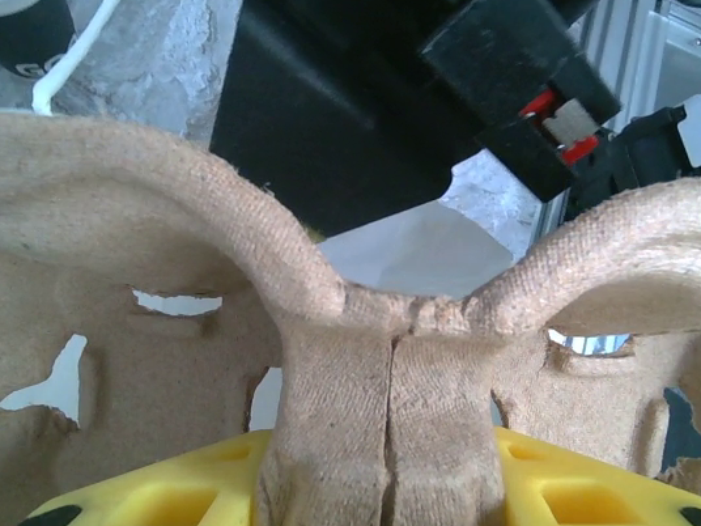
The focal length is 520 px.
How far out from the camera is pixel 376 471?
60mm

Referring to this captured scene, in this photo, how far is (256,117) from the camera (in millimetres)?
109

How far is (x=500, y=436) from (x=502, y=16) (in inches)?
2.55

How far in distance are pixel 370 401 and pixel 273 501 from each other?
0.018 m

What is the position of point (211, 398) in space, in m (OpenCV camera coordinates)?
(-0.027, 0.027, 0.102)

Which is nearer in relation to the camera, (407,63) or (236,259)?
(236,259)

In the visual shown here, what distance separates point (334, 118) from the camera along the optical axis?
10.8cm

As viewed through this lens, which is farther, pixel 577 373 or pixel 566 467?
pixel 577 373

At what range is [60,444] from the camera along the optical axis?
0.110 m

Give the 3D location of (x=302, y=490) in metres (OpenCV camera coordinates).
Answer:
(-0.006, 0.027, 0.061)

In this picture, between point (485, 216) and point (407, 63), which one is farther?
point (485, 216)

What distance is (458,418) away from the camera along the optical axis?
0.064 meters

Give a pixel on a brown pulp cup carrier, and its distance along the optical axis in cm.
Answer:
[141, 276], 9.2 cm

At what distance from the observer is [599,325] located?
0.091 metres

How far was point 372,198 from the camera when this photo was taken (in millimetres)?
123

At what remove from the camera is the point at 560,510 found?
69 millimetres

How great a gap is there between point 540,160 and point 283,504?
7.2 cm

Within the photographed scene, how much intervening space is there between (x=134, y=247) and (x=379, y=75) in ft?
0.199
